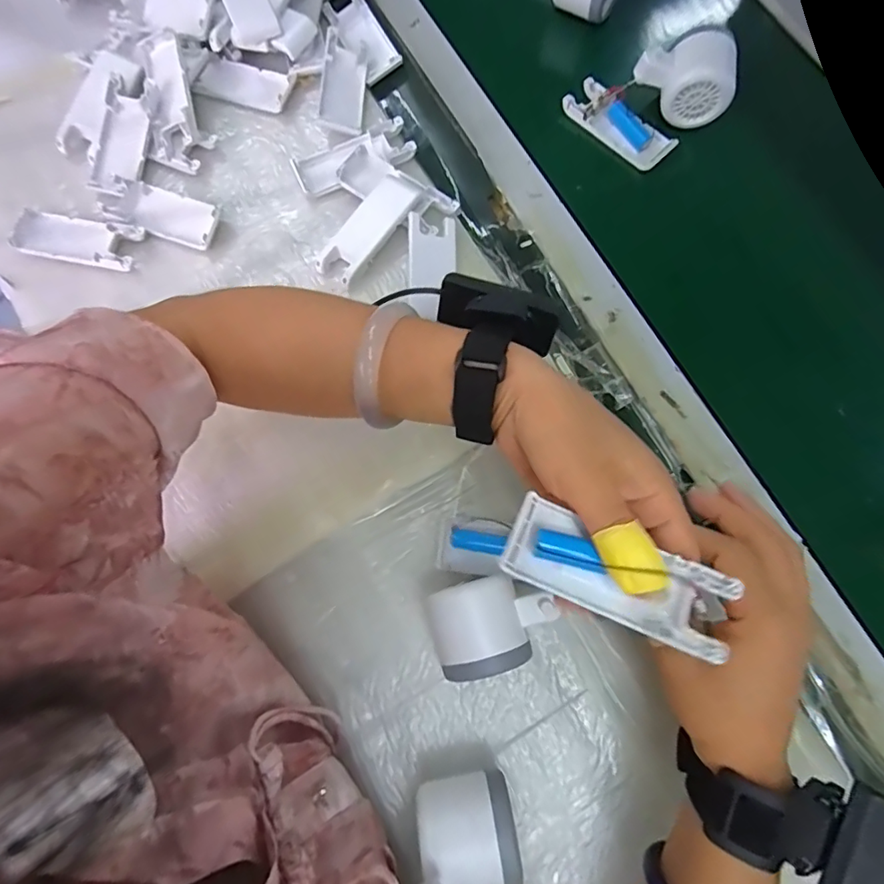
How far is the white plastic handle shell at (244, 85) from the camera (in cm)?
46.2
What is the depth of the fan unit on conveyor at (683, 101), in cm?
45.1
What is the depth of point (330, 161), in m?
0.43
